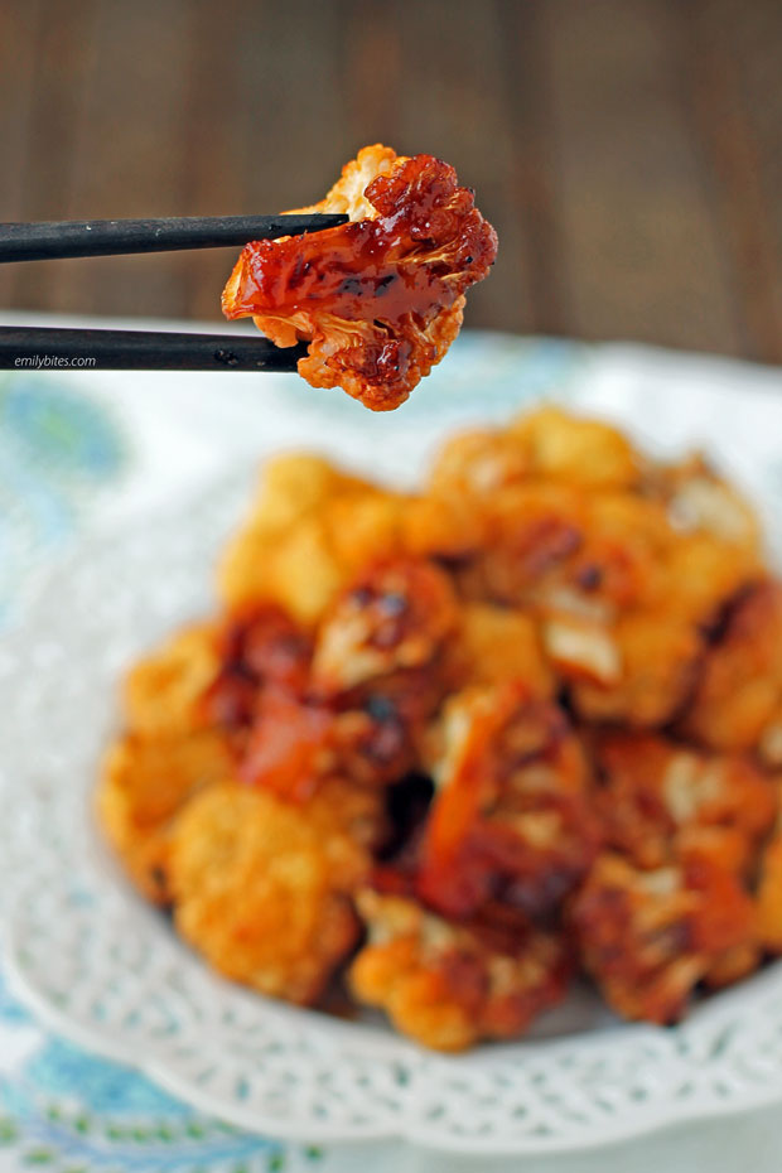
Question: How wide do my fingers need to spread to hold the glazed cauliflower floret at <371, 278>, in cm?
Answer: 3.6cm

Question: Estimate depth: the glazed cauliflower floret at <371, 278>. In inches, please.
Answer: 11.8in

